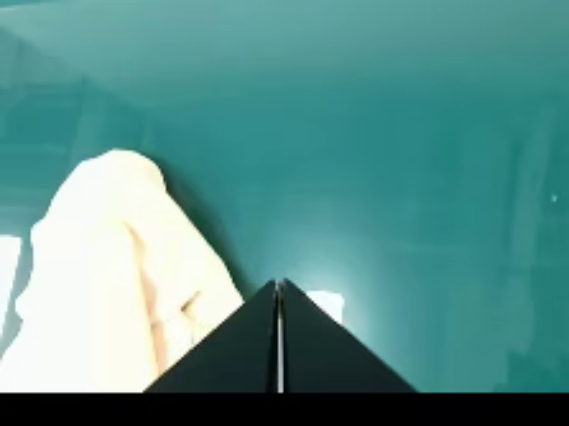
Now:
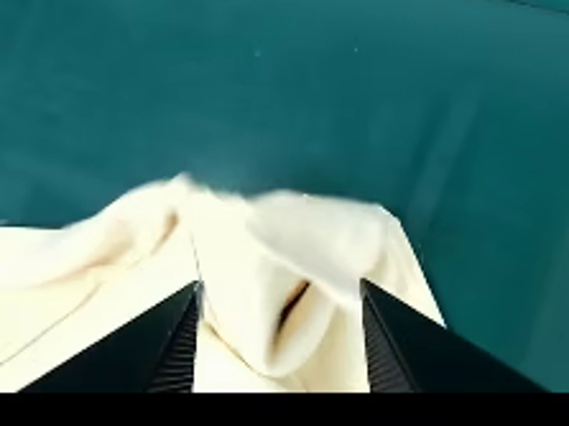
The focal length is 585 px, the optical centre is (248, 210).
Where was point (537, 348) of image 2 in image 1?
[491, 117]
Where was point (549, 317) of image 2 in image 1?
[495, 97]
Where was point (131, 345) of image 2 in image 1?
on the gripper
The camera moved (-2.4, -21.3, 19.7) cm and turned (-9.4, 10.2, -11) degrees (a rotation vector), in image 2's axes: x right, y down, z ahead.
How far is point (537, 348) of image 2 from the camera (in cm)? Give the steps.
Same point in image 1: (491, 117)
Lens distortion: small
Without the rotation = (491, 117) rotated by (9.4, -10.2, 11) degrees = (404, 62)
Disparity in y = 62 − 348 = -286 px
Pixels from centre = 62 − 210 = -148 px
Depth = (focal length × move down − pixels from centre × move ahead) / disparity = (585 × (-21.3) − (-148) × 19.7) / (-286) = (-12460.5 − (-2915.6)) / (-286) = -9544.9 / (-286) = 33.4 cm
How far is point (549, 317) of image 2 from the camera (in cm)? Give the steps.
Same point in image 1: (495, 97)
Lens distortion: small
Without the rotation = (495, 97) rotated by (9.4, -10.2, 11) degrees = (412, 43)
Disparity in y = 43 − 317 = -274 px
Pixels from centre = 43 − 210 = -167 px
Depth = (focal length × move down − pixels from centre × move ahead) / disparity = (585 × (-21.3) − (-167) × 19.7) / (-274) = (-12460.5 − (-3289.9)) / (-274) = -9170.6 / (-274) = 33.5 cm
